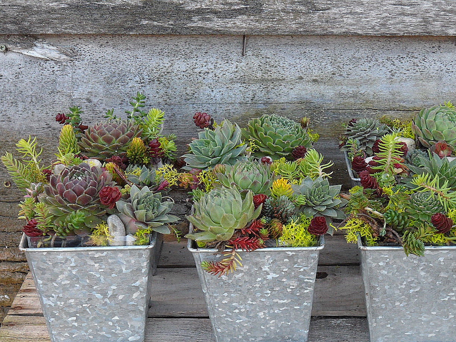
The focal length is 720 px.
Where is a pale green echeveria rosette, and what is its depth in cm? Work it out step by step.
Pixel: (221, 214)
Endpoints: (184, 236), (252, 199)
Span in pixels = sqrt((252 - 184)**2 + (236 - 199)**2) = 77 px
Actual span ~ 7.3 cm
Depth = focal length * actual span / span in pixels = 720 * 7.3 / 77 = 68.3 cm
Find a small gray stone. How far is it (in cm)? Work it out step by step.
Pixel: (116, 230)
Endpoints: (112, 214), (120, 245)
Span in pixels = sqrt((120 - 112)**2 + (245 - 214)**2) = 32 px
Actual span ~ 3.2 cm
Depth = focal length * actual span / span in pixels = 720 * 3.2 / 32 = 72.0 cm
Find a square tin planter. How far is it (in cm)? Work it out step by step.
Pixel: (93, 292)
Endpoints: (34, 281), (148, 303)
Span in pixels = sqrt((148 - 34)**2 + (303 - 281)**2) = 116 px
Actual span ~ 12.0 cm
Depth = focal length * actual span / span in pixels = 720 * 12.0 / 116 = 74.5 cm
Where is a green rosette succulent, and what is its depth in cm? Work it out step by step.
Pixel: (76, 192)
Endpoints: (40, 199), (114, 183)
Span in pixels = sqrt((114 - 40)**2 + (199 - 183)**2) = 76 px
Actual span ~ 7.5 cm
Depth = focal length * actual span / span in pixels = 720 * 7.5 / 76 = 71.1 cm
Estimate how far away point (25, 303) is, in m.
0.835
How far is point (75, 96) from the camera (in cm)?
90.6
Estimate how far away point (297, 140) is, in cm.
82.2
